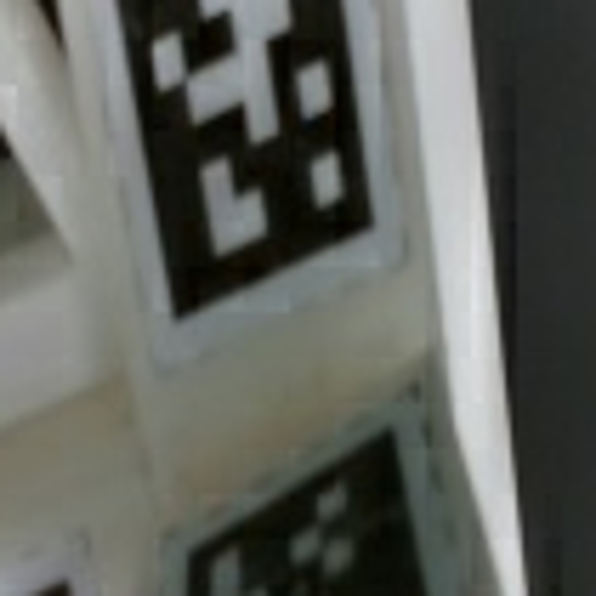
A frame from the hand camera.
Q1. Please determine how far apart the spot at pixel 445,462 and the spot at pixel 87,468 are. In centimetres, please.
A1. They're about 3.8 cm apart.

Q2. How far is the spot at pixel 485,139 from the spot at pixel 332,587 in centimetres?
A2. I get 12.6 cm.

Q3. The spot at pixel 332,587 or the spot at pixel 485,139, farther from camera?
A3. The farther one is the spot at pixel 485,139.

